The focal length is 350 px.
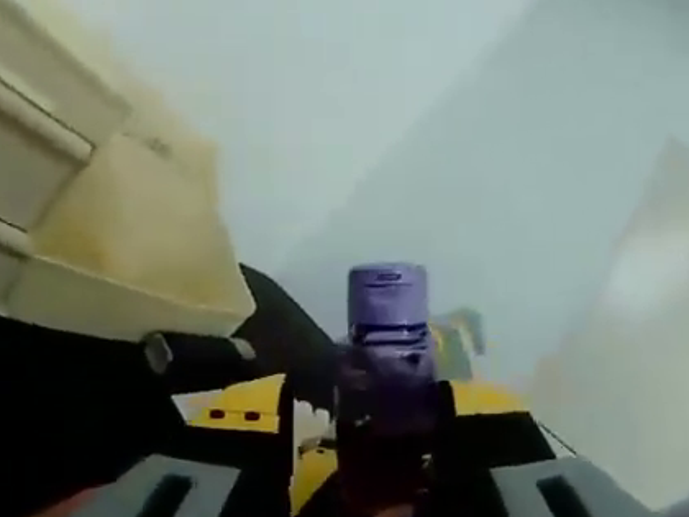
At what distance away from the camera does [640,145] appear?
535 millimetres

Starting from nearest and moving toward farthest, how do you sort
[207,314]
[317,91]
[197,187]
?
[207,314] → [197,187] → [317,91]

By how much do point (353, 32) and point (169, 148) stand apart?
315 mm

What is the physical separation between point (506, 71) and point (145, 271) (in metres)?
0.826

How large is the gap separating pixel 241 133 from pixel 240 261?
267 millimetres

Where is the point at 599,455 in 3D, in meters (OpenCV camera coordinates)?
(0.483, 0.402, 0.458)

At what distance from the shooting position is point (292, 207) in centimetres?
63.8

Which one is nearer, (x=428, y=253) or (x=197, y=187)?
(x=197, y=187)

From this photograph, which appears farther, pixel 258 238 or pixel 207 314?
pixel 258 238

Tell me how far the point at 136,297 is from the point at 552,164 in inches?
28.61

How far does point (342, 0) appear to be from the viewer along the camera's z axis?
383 mm

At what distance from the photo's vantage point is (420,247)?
66.7cm

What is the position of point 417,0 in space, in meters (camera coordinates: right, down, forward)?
(0.120, -0.431, 0.459)

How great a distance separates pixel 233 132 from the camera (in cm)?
43.7

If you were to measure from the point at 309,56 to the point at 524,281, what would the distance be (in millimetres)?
531

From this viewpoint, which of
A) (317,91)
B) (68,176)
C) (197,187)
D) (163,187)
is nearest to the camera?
(68,176)

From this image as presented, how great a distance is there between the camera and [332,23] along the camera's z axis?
0.405m

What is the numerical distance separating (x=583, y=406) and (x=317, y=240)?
64.0 centimetres

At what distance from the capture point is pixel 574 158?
59.0cm

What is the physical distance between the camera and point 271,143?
1.635 ft

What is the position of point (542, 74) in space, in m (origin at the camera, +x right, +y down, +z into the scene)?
(0.471, -0.428, 0.645)

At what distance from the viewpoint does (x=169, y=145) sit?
1.140ft
